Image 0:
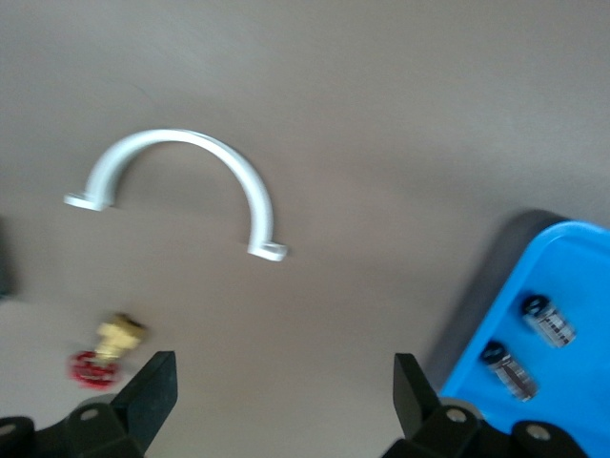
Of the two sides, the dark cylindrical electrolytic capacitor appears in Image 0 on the right.
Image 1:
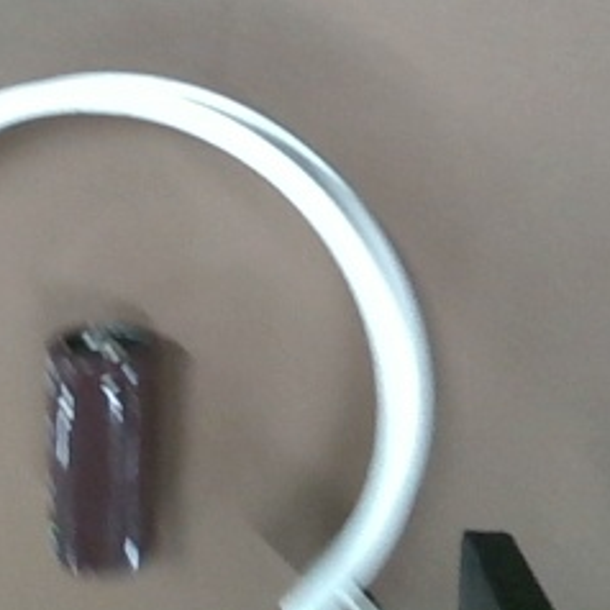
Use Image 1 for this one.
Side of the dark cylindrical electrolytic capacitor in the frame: left.
